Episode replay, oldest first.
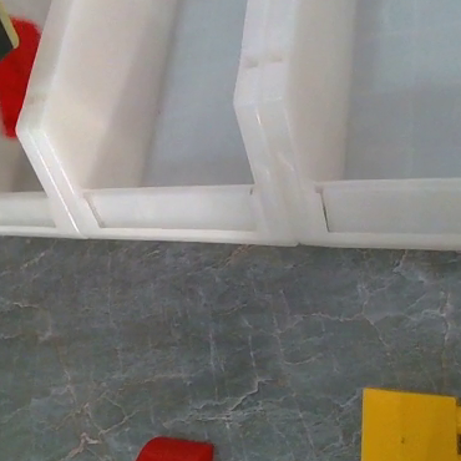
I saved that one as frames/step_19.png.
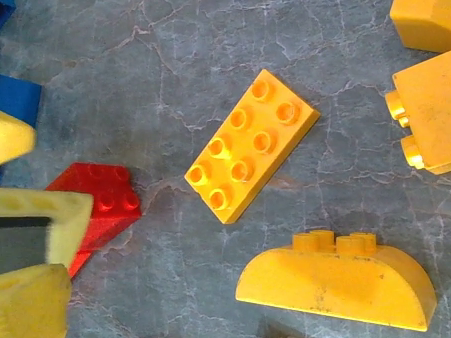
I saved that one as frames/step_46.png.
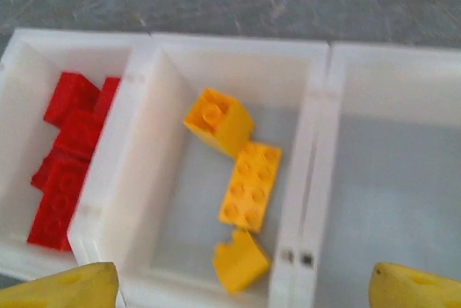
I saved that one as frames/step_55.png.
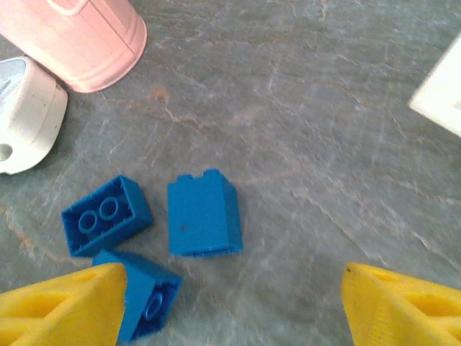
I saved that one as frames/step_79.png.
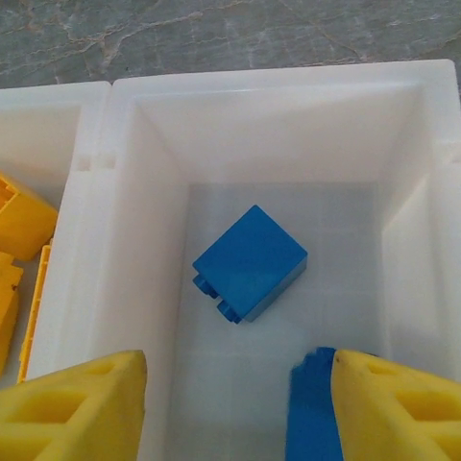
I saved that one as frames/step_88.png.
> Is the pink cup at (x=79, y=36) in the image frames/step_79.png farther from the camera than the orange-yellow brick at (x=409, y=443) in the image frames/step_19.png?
Yes
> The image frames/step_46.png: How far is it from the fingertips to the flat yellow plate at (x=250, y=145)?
~82 millimetres
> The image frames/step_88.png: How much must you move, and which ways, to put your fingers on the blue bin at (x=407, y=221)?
Right by 62 millimetres, up by 14 millimetres and forward by 57 millimetres
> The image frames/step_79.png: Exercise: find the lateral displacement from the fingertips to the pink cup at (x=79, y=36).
Left by 109 millimetres
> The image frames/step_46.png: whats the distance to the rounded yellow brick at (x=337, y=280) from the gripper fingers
~37 millimetres
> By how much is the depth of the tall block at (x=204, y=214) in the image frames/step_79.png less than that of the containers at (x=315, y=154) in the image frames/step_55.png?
39 millimetres
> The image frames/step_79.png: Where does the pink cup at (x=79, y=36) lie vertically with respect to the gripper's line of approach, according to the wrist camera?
Up by 72 millimetres
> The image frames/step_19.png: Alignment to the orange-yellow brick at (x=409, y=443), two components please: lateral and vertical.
Right by 60 millimetres and down by 70 millimetres
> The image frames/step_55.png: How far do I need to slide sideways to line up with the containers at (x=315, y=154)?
Right by 37 millimetres
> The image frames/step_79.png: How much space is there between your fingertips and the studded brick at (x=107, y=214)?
~112 millimetres
